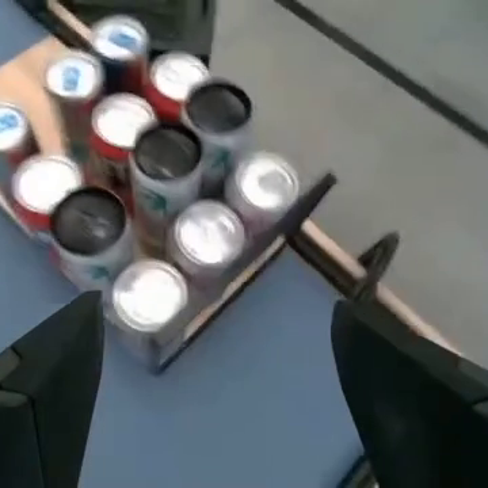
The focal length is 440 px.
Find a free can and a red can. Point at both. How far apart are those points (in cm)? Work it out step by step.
Free can: pixel (262, 190), depth ~ 37.3 cm
Red can: pixel (48, 176), depth ~ 36.7 cm
Difference across the image ~ 18.0 cm
Depth difference = 37.3 - 36.7 = 0.6 cm
Total distance = sqrt(difference across the image**2 + depth difference**2) = sqrt(18.0**2 + 0.6**2) = 18.0 cm
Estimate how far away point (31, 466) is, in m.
0.064
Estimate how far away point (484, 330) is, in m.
1.403
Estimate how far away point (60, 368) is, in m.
0.072
